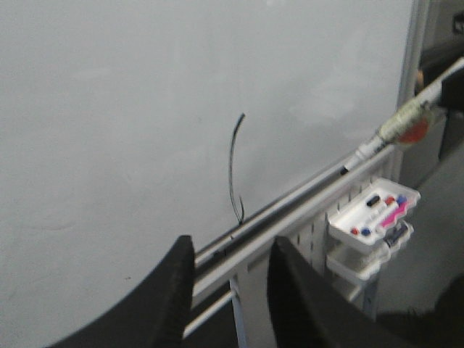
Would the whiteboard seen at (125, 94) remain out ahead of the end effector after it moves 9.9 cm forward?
yep
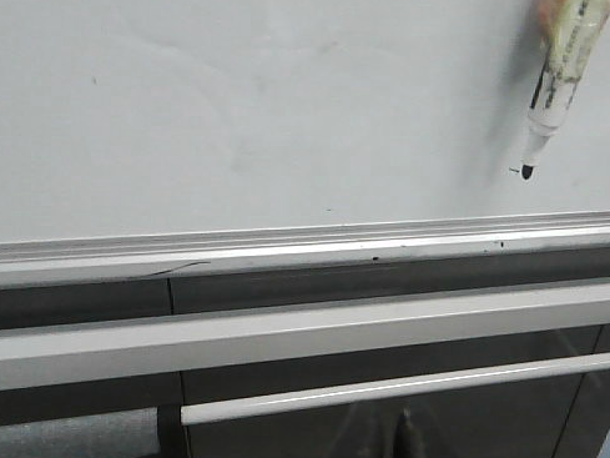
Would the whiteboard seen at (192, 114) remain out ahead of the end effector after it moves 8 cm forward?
yep
